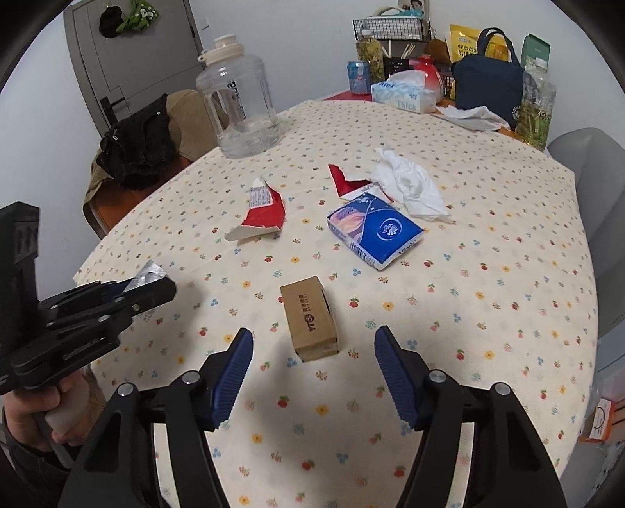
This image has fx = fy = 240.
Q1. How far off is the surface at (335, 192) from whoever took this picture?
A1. about 26.5 cm

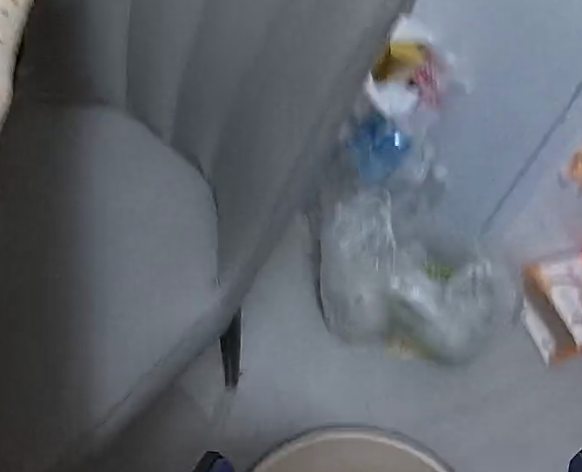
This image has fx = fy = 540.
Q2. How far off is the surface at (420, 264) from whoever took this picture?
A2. about 92.5 cm

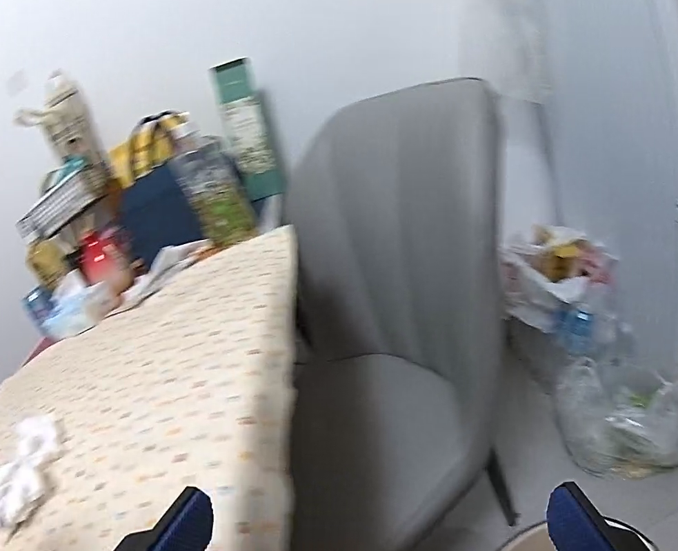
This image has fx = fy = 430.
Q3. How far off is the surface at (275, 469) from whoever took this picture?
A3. about 26.8 cm

